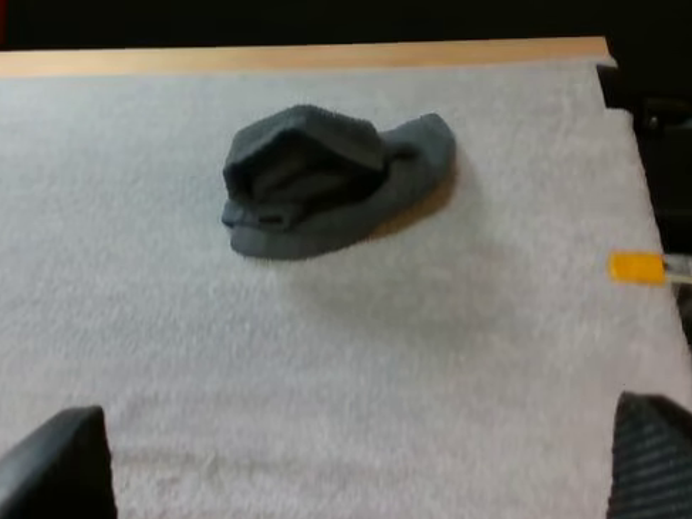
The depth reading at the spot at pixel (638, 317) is fifty-eight centimetres.
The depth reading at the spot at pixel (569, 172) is seventy centimetres.
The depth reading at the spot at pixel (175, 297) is sixty-two centimetres.
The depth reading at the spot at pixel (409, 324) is fifty-nine centimetres.
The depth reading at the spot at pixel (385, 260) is sixty-four centimetres.
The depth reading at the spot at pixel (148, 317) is sixty-one centimetres.
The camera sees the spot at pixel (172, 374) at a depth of fifty-seven centimetres.
